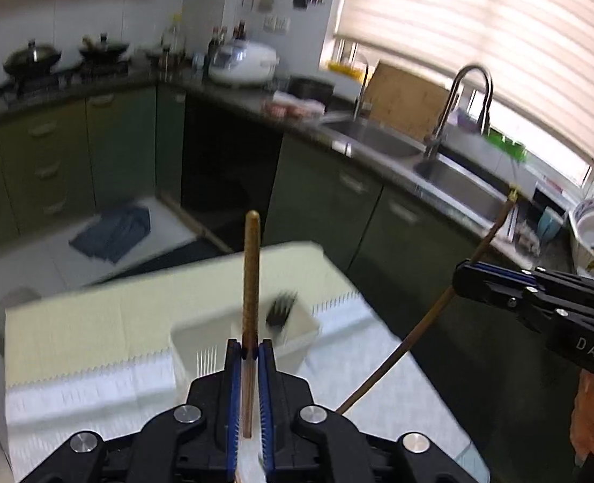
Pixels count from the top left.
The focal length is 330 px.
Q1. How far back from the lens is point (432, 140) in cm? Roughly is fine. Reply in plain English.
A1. Point (432, 140) appears at a camera distance of 115 cm.

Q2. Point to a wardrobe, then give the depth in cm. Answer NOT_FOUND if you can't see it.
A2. NOT_FOUND

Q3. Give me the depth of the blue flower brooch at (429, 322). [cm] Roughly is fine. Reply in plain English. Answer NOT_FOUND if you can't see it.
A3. NOT_FOUND

